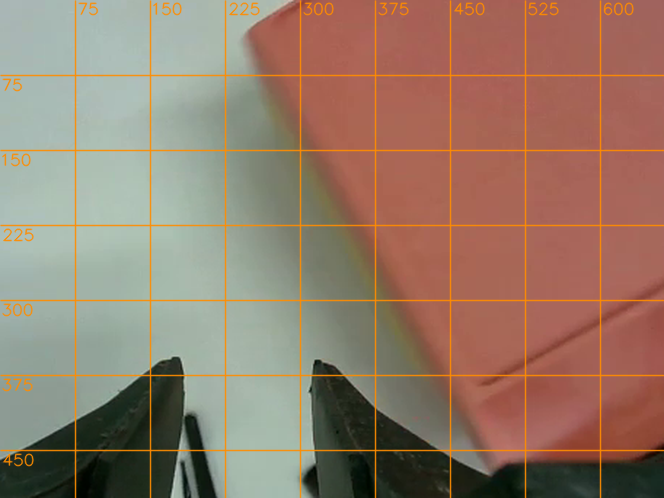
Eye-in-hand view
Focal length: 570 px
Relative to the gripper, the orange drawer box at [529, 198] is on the right.
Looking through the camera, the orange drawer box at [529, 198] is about 25.4 centimeters away.
